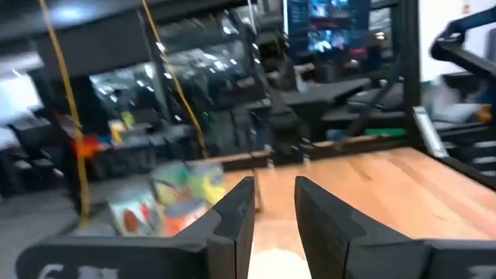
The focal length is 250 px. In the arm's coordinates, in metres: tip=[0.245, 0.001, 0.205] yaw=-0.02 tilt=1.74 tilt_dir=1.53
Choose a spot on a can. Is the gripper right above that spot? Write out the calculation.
Can: at (184, 212)
Spot straight below the gripper: below the image
Offset right in the image ≈ -0.121 m
Offset up in the image ≈ 0.228 m
Image right, in the arm's axes = (cos(yaw), sin(yaw)) = (cos(-0.02), sin(-0.02)) = (1.000, -0.020)
Image up, in the arm's axes = (-sin(yaw), cos(yaw)) = (0.020, 1.000)
Move = offset right · image right + offset up · image up = -0.121 · (1.000, -0.020) + 0.228 · (0.020, 1.000) = (-0.116, 0.230) m
Goal = tip + move = (0.245, 0.001) + (-0.116, 0.230) = (0.129, 0.231) m
Distance to move = √((-0.116)² + 0.230²) = 0.258 m
Lined up (within 0.02 m)? 0.258 ≥ 0.02, so no
